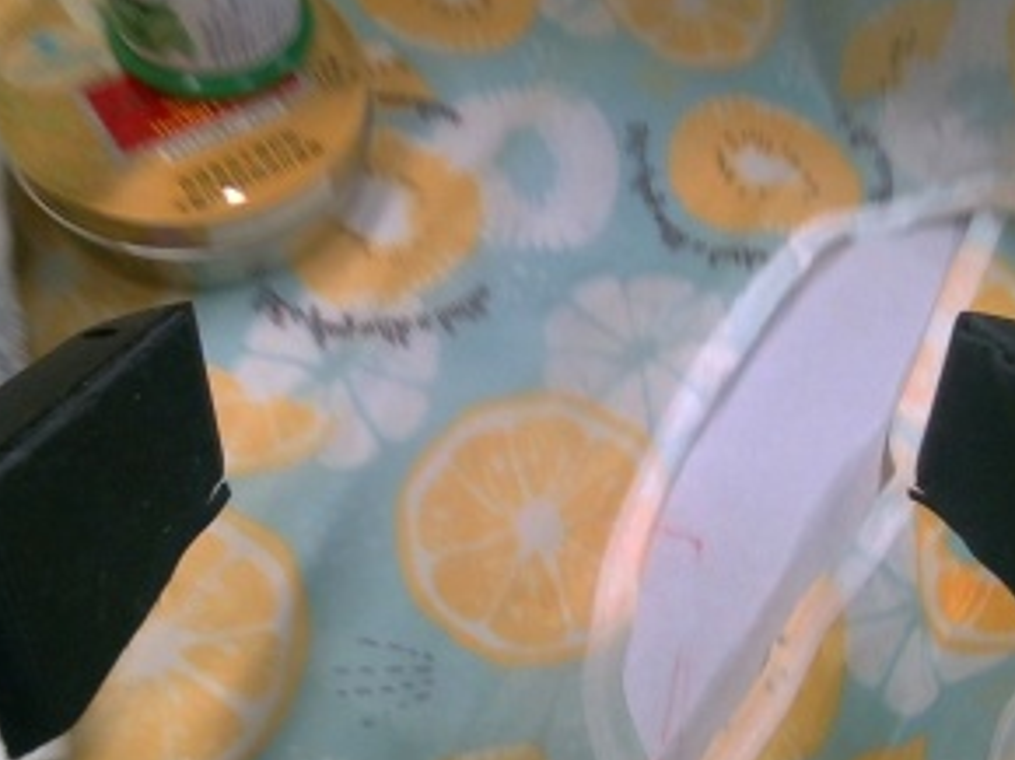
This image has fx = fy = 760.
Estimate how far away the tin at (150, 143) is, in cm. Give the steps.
Physical size ≈ 6.4 cm
Endpoints: (5, 148), (366, 138)
Size in pixels = √((366 − 5)² + (148 − 138)²) = 361 px
Distance = focal length × physical size / size in pixels = 760 × 6.4 / 361 = 13.5 cm
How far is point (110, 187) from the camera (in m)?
0.135
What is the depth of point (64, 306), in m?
0.149
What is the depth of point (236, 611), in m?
0.132
